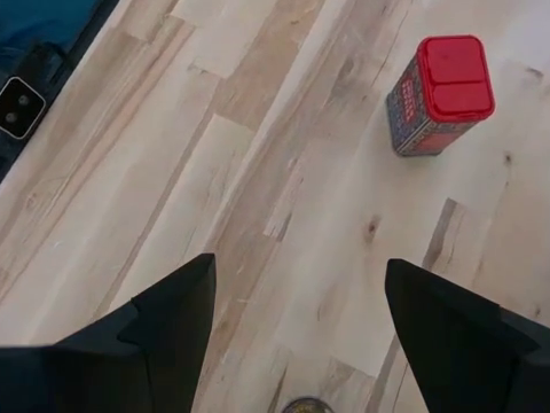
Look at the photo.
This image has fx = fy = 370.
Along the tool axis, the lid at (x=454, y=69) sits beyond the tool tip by 7.3 in.
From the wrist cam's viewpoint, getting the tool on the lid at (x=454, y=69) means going up.
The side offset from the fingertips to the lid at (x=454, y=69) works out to 4.8 in to the right.
